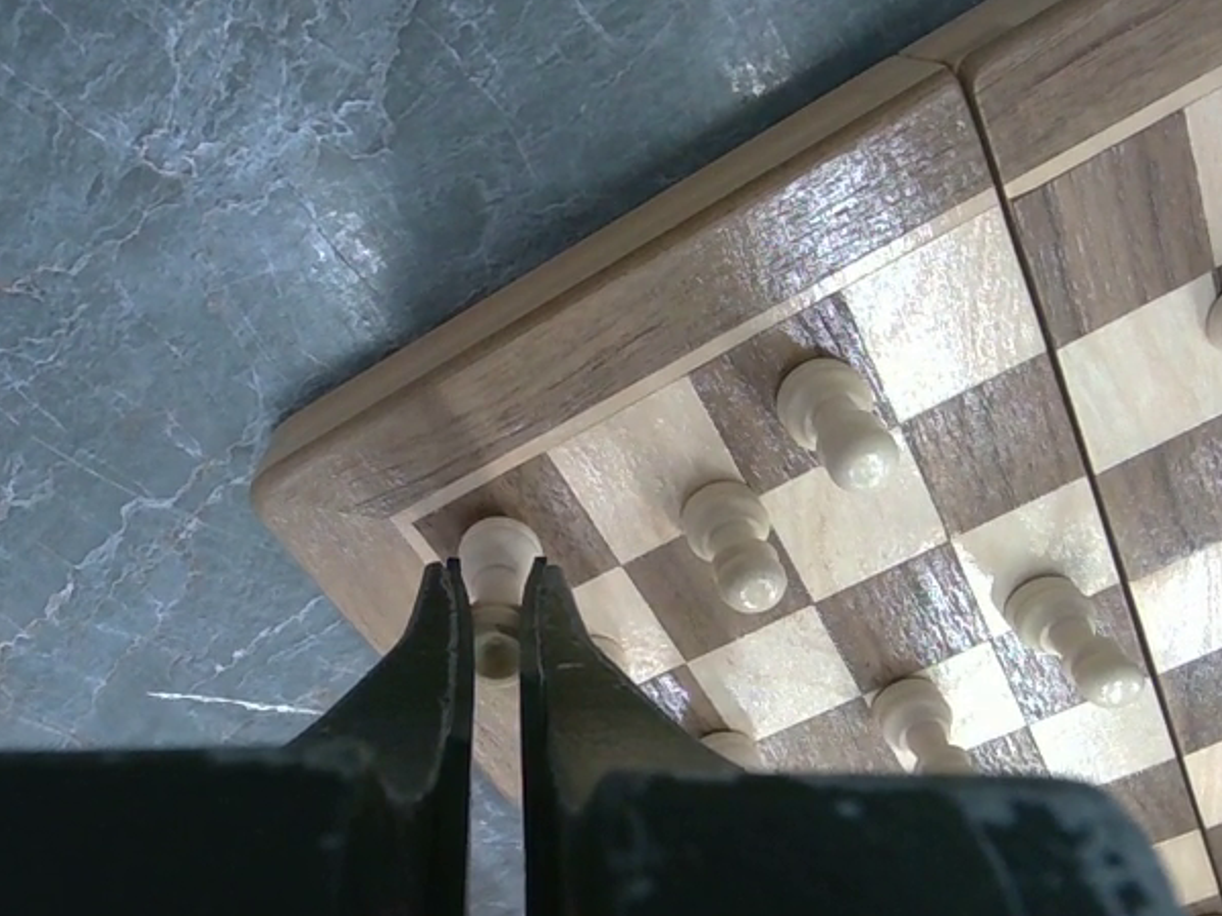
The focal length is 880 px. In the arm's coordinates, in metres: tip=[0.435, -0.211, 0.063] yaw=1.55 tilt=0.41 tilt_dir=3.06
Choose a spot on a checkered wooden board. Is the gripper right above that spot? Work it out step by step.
Checkered wooden board: pixel (1216, 200)
Spot straight below the gripper: (500, 501)
Gap right in the picture ≈ 0.121 m
Gap up in the picture ≈ 0.057 m
Picture right, in the arm's axes = (cos(yaw), sin(yaw)) = (cos(1.55), sin(1.55)) = (0.021, 1.000)
Picture up, in the arm's axes = (-sin(yaw), cos(yaw)) = (-1.000, 0.021)
Move = gap right × picture right + gap up × picture up = 0.121 × (0.021, 1.000) + 0.057 × (-1.000, 0.021) = (-0.054, 0.122) m
Target = tip + move = (0.435, -0.211) + (-0.054, 0.122) = (0.381, -0.089) m
Distance to move = √((-0.054)² + 0.122²) = 0.133 m
Lined up (within 0.02 m)? 0.133 ≥ 0.02, so no
